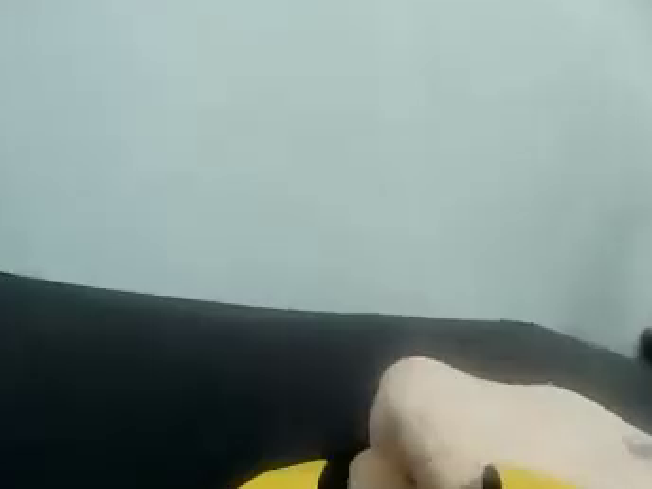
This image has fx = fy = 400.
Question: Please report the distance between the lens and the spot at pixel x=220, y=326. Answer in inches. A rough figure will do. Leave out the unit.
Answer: 17

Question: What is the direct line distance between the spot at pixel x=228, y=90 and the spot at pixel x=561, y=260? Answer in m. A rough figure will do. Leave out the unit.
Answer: 0.78

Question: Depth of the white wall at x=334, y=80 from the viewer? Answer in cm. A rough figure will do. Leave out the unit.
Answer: 56

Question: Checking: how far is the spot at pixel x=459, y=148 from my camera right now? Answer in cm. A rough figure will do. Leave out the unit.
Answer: 66

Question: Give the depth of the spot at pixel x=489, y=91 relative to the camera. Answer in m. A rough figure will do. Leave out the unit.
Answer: 0.67

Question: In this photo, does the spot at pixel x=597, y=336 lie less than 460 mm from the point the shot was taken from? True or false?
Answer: False.

